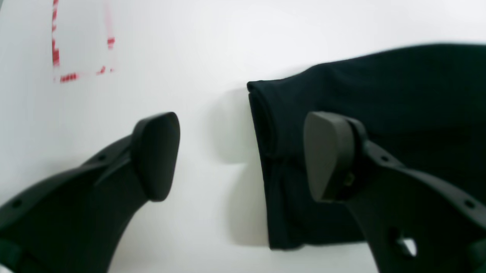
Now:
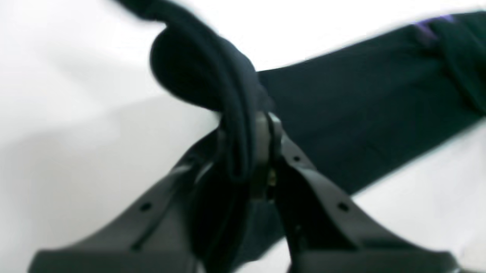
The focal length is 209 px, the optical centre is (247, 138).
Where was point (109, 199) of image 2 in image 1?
[236, 136]
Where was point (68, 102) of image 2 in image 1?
[216, 45]
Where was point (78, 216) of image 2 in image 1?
[209, 143]
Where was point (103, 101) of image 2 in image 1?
[244, 48]
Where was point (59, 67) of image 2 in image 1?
[213, 14]
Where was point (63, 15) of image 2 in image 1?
out of view
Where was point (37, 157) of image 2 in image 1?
[186, 88]
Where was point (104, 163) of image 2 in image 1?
[237, 104]
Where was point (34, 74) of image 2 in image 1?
[193, 18]
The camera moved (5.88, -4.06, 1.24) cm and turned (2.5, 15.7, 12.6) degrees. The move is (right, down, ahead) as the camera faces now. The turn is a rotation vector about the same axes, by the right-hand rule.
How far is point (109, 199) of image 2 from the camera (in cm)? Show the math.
Same point in image 1: (236, 136)
Lens distortion: small
Without the rotation = (236, 136) rotated by (-2.5, -15.7, -12.6) degrees = (178, 154)
Shift in x = 178 - 109 = 69 px
Pixels from centre = 178 - 247 = -69 px
Depth = (focal length * move right - pixels from centre * move ahead) / shift = (209 * 5.88 - (-69) * 1.24) / 69 = (1228.92 - (-85.56)) / 69 = 1314.48 / 69 = 19.1 cm
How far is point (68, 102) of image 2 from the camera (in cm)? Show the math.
Same point in image 1: (216, 45)
Lens distortion: small
Without the rotation = (216, 45) rotated by (-2.5, -15.7, -12.6) degrees = (134, 64)
Shift in x = 134 - 68 = 66 px
Pixels from centre = 134 - 247 = -113 px
Depth = (focal length * move right - pixels from centre * move ahead) / shift = (209 * 5.88 - (-113) * 1.24) / 66 = (1228.92 - (-140.12)) / 66 = 1369.04 / 66 = 20.7 cm
